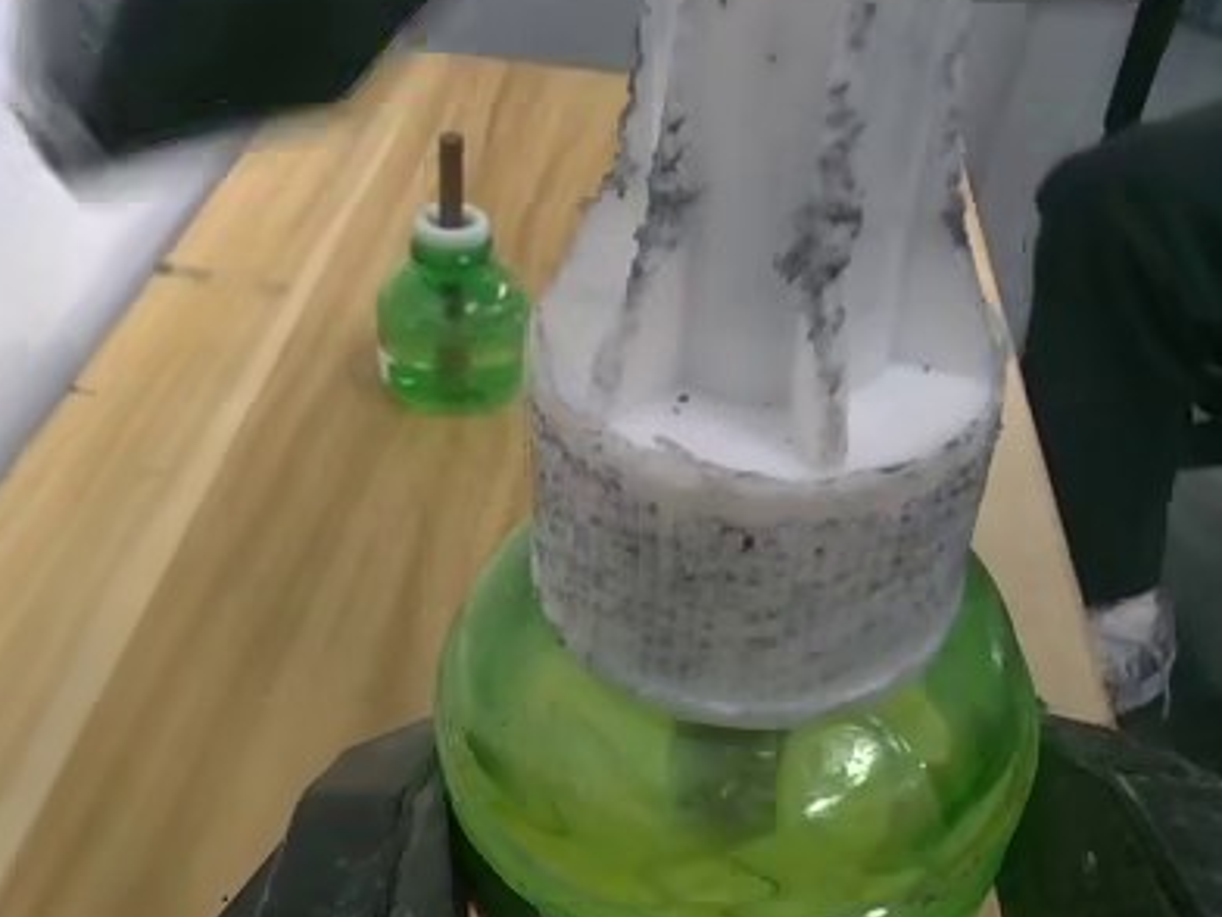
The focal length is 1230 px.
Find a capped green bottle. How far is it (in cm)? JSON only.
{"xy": [718, 843], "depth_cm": 7.1}
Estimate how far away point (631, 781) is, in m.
0.071
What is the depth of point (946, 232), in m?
0.058
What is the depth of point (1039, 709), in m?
0.086
